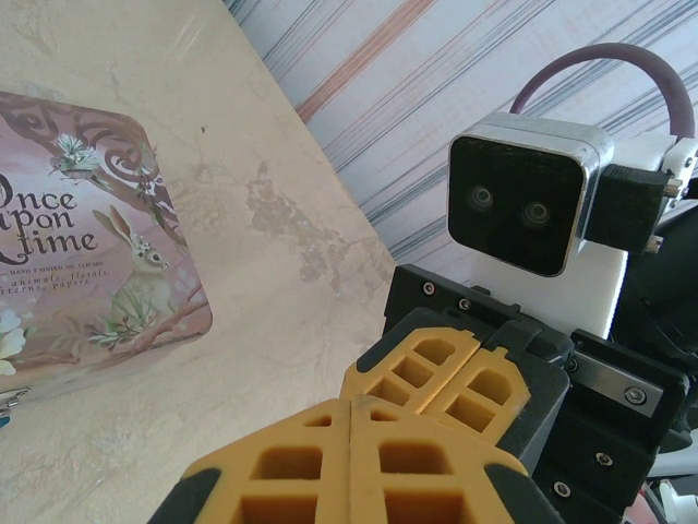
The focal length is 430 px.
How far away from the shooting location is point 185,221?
42.5 centimetres

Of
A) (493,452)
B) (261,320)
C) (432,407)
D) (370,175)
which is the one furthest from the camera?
(370,175)

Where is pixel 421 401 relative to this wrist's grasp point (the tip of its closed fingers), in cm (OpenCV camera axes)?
(2.0, 0.4, 2.1)

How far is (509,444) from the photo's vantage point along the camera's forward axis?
103 mm

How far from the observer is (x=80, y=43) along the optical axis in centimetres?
42.8

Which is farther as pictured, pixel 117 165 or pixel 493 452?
pixel 117 165

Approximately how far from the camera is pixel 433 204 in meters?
0.713

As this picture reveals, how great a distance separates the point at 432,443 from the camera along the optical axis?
0.227 feet

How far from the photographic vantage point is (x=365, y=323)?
565 millimetres

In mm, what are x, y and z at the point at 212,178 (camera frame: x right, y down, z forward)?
(-149, -91, 478)

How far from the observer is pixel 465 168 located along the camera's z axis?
0.439 ft

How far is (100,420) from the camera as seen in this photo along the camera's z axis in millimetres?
292

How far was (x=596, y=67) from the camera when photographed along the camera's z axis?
1.829 feet

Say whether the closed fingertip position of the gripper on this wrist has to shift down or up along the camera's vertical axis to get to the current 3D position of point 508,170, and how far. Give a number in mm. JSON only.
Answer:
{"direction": "up", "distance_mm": 60}

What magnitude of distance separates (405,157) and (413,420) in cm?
66.5

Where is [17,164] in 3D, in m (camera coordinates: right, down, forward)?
(-0.190, -0.055, 0.245)

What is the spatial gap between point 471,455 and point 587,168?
85 millimetres

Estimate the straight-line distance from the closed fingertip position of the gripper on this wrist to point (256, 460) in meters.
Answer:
0.030

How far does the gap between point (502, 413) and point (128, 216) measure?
0.261 metres

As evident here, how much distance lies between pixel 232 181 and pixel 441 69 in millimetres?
365

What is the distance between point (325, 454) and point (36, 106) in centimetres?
30.8

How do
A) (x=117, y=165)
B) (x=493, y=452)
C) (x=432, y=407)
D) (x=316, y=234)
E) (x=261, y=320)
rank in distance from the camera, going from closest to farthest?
(x=493, y=452), (x=432, y=407), (x=117, y=165), (x=261, y=320), (x=316, y=234)

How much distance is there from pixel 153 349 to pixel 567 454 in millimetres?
223

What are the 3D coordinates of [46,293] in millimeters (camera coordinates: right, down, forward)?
(-160, 18, 226)

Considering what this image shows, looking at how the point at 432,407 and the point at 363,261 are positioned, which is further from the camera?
the point at 363,261

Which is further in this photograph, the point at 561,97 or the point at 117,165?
the point at 561,97

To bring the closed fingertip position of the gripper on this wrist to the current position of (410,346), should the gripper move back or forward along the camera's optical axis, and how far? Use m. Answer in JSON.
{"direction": "forward", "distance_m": 0.039}
